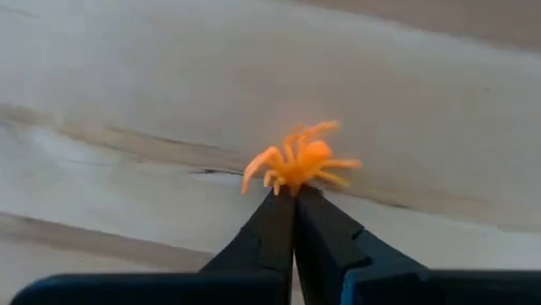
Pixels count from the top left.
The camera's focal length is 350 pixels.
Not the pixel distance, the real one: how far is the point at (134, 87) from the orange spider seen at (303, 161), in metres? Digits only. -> 0.053
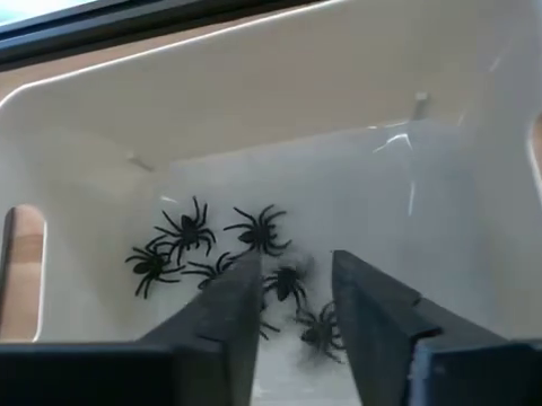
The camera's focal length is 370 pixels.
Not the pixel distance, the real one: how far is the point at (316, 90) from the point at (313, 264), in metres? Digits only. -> 0.079
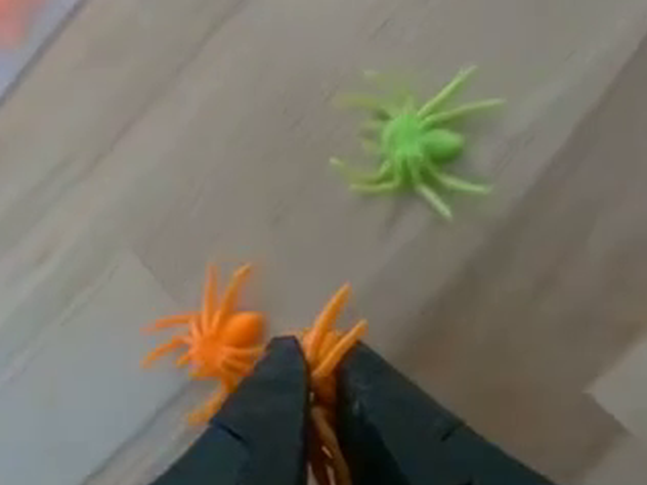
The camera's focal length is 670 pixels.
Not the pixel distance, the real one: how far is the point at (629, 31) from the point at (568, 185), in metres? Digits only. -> 0.033
